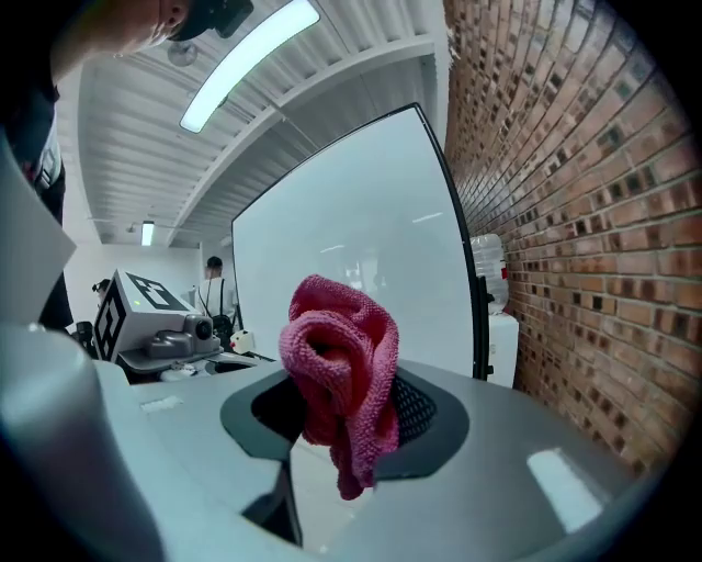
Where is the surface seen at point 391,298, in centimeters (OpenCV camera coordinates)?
(12.8, 6.8, 47.4)

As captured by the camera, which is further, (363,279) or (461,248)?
(363,279)

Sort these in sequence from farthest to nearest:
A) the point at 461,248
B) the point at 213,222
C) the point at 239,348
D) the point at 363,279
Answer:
the point at 213,222 → the point at 239,348 → the point at 363,279 → the point at 461,248

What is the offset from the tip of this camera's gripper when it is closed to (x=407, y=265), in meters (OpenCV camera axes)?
(0.173, -0.080, 0.335)

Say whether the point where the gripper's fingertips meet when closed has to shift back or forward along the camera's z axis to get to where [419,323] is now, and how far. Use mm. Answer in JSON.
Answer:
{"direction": "forward", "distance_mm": 329}

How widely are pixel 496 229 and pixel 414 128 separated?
1.000 meters

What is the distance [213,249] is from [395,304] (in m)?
4.671

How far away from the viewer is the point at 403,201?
429 millimetres

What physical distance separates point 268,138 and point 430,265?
2066mm

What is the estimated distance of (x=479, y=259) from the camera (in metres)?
0.741

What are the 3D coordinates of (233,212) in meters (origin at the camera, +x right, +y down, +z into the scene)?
(-2.183, -1.193, 2.680)

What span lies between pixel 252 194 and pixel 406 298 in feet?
9.691

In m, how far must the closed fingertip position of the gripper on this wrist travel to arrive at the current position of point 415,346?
0.425

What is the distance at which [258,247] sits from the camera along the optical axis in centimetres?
77.7

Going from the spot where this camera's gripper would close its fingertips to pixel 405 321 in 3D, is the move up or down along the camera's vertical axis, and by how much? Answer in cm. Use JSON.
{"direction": "down", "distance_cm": 8.1}

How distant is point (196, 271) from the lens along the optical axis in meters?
3.208

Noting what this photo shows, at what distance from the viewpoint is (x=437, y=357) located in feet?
1.345

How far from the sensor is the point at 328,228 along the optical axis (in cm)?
55.6

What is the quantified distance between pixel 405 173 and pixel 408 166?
26mm

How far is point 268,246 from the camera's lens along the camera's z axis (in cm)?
73.3

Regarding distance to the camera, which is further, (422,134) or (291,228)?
(291,228)

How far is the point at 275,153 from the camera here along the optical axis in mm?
1645

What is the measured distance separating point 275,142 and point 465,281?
2168mm

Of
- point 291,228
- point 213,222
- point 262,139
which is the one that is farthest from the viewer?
point 213,222

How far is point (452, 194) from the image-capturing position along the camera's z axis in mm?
364

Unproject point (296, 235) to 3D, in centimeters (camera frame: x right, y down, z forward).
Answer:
(-20.3, -15.8, 63.5)

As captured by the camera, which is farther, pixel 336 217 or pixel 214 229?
pixel 214 229
